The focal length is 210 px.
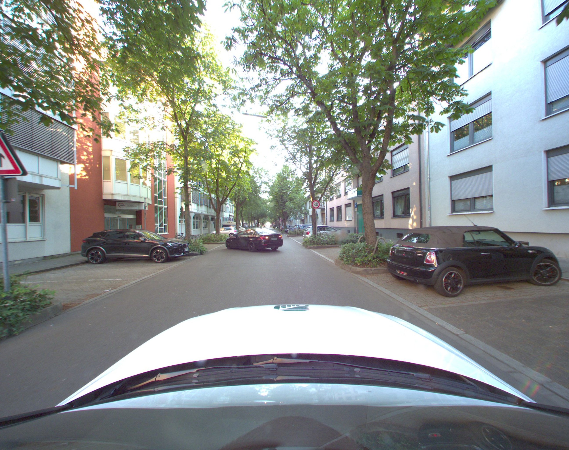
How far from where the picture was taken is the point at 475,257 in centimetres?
452

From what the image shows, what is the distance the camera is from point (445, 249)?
4.50 m

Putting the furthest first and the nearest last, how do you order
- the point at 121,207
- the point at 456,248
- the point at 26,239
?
the point at 121,207 → the point at 26,239 → the point at 456,248

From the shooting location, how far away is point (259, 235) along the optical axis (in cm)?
1233

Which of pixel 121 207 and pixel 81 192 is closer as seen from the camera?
pixel 81 192

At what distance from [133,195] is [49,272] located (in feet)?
28.3

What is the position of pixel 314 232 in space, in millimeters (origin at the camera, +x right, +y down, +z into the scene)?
(1910, 593, 15364)

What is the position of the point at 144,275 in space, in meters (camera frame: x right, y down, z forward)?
(-4.93, 1.74, 7.28)

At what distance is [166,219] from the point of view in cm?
2289

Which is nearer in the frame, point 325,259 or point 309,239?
point 325,259

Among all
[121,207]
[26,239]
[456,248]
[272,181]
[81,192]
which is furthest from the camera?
[272,181]

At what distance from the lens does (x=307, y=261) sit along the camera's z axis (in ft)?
29.4

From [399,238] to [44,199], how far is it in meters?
15.3

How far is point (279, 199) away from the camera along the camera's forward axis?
4026 cm

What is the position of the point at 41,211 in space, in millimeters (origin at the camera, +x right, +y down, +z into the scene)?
(-11611, -572, 9993)

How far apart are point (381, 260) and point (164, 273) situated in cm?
731

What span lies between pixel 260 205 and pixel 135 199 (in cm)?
3625

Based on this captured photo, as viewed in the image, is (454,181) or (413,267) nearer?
(413,267)

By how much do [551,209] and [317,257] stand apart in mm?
8099

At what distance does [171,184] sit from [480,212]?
26417 millimetres

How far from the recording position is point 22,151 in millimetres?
3698

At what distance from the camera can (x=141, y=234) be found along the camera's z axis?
995cm

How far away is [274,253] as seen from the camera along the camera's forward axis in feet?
38.1
